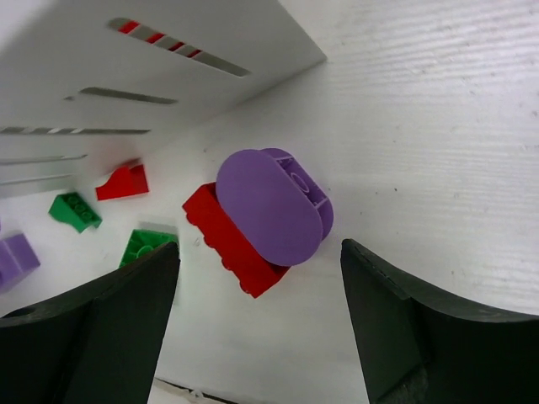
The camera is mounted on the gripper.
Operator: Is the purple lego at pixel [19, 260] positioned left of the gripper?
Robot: yep
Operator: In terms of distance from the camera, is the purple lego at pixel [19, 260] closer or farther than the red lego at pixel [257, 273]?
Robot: farther
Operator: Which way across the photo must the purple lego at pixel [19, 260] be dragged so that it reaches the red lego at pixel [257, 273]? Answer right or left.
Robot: right
